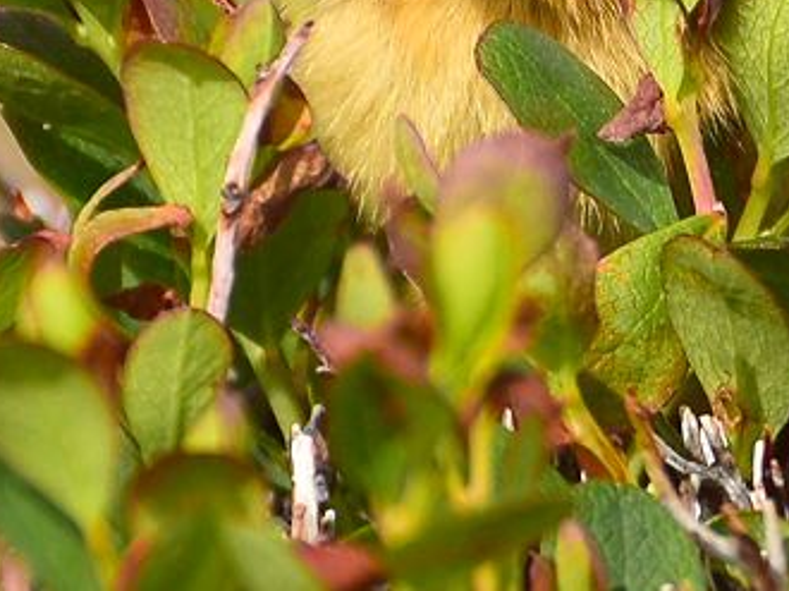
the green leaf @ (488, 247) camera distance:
23.0 centimetres.
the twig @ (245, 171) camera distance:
26.8 centimetres.
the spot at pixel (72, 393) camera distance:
23.1 centimetres.
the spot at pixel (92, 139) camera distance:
28.8 centimetres.
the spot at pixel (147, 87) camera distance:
27.0 centimetres.
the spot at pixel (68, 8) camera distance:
28.9 centimetres.
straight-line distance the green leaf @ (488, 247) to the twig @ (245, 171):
4.2 centimetres.
